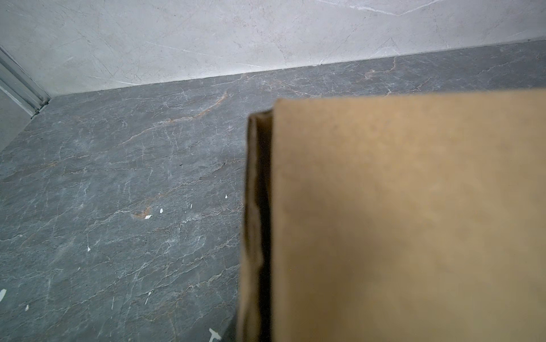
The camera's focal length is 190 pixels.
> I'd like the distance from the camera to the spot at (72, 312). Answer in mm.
164 millimeters
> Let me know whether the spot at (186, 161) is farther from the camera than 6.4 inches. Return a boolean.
True
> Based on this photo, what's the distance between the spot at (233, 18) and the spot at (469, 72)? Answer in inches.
16.9 inches
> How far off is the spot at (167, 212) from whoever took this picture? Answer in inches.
8.4 inches
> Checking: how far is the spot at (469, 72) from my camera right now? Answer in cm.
33.8 centimeters
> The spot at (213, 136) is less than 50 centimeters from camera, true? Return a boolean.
True
